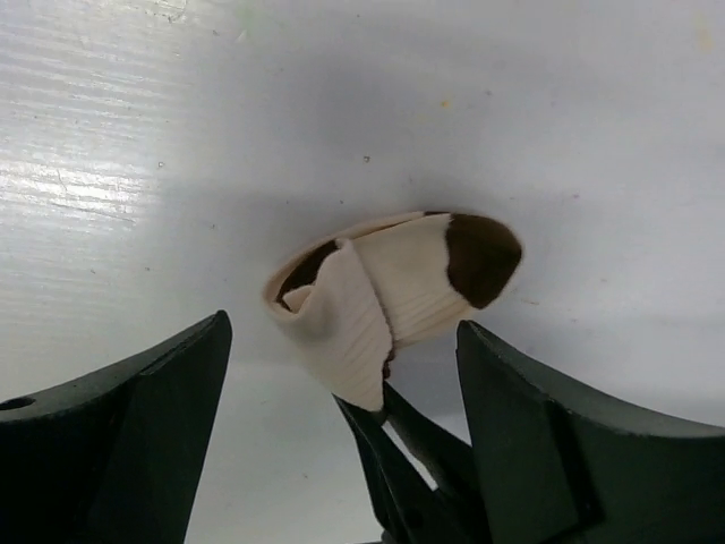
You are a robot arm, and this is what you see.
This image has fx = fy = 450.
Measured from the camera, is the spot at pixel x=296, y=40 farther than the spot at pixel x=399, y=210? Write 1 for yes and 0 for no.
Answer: 0
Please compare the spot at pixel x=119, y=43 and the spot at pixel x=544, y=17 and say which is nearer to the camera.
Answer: The spot at pixel x=119, y=43 sits closer.
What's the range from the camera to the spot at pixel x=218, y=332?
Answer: 13.4 cm from the camera.
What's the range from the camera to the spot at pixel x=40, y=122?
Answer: Roughly 16.5 cm from the viewpoint.
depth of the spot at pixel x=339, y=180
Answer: It's roughly 20.5 cm from the lens.
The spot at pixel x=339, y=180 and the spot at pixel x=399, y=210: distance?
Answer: Around 3.4 cm, point to point.
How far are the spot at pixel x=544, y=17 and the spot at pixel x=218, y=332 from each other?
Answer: My estimate is 19.2 cm.
